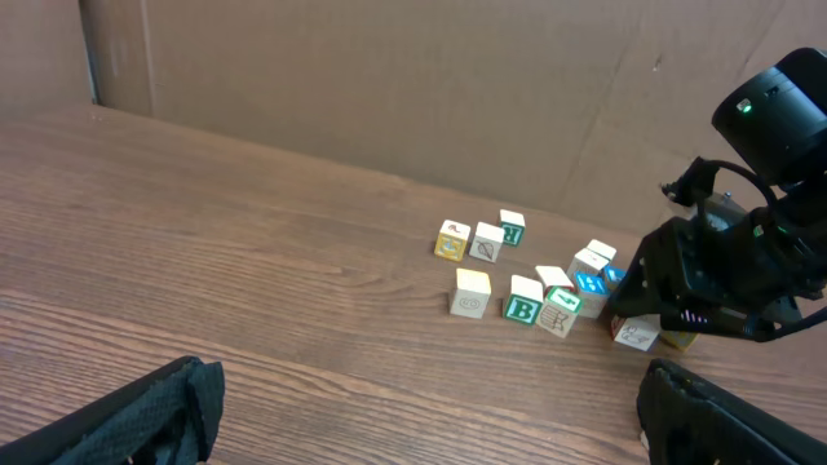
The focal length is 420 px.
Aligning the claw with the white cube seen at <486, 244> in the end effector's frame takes 79 millimeters right and 142 millimeters down.
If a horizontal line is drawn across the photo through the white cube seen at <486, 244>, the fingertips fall below it.
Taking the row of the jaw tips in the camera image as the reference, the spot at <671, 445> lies below it.
